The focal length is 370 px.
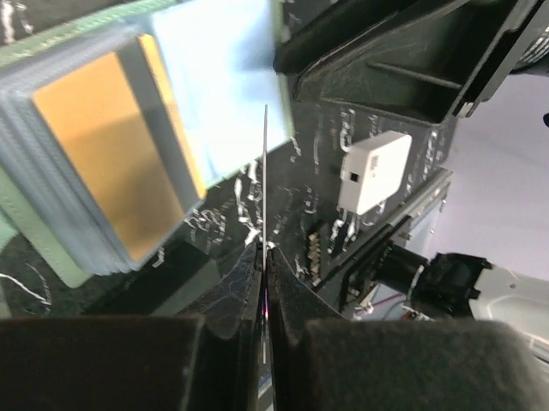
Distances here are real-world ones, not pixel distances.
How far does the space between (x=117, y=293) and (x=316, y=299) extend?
0.486 ft

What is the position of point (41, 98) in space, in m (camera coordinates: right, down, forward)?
(-0.078, -0.036, 0.122)

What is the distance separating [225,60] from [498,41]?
0.439ft

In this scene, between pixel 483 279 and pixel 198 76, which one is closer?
pixel 198 76

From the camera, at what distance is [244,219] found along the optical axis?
26.8cm

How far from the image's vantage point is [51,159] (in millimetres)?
135

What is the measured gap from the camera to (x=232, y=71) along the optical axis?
0.675 ft

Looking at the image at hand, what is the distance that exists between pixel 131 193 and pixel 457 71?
0.167 metres

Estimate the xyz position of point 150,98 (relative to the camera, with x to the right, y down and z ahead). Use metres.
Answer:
(-0.053, -0.046, 0.158)

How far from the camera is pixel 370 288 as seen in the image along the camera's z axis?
551 millimetres

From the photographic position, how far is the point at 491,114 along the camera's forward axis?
0.629 metres

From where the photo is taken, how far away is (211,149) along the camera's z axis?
0.699 feet

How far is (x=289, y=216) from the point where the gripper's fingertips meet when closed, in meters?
0.167

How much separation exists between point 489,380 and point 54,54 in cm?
15.4

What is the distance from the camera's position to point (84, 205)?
150 millimetres

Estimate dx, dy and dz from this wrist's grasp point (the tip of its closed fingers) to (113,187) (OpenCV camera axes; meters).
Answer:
(-0.064, -0.027, 0.006)

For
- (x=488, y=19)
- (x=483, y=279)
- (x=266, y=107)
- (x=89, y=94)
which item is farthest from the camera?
(x=483, y=279)

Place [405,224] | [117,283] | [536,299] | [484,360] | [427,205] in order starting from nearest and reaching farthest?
[484,360]
[117,283]
[536,299]
[405,224]
[427,205]

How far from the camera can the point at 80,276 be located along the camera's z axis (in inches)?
6.99

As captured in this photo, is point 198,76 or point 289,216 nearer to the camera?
point 198,76

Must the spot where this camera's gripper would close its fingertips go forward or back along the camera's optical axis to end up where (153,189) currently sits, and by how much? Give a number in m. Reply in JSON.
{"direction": "forward", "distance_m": 0.025}

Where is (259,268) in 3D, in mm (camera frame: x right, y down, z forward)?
(-5, 20, 117)

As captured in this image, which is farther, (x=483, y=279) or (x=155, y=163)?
(x=483, y=279)

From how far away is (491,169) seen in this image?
67.2 cm

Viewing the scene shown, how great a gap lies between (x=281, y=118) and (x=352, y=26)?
0.089 meters

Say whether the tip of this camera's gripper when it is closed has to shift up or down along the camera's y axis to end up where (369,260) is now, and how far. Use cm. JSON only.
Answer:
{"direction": "down", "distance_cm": 5.7}

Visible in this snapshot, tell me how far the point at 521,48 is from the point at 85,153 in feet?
0.650
